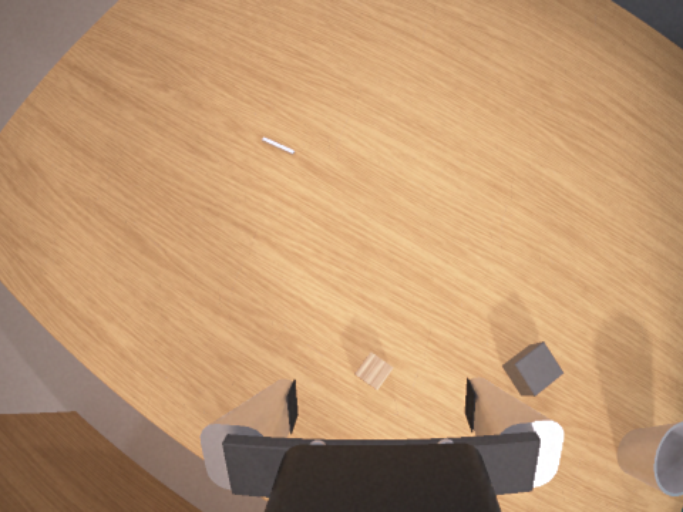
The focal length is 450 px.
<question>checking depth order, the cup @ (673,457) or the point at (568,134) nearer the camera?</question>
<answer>the cup @ (673,457)</answer>
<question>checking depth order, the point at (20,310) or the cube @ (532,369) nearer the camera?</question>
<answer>the cube @ (532,369)</answer>
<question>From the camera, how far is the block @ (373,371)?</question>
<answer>383 millimetres</answer>
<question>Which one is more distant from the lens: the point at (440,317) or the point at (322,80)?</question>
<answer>the point at (322,80)</answer>
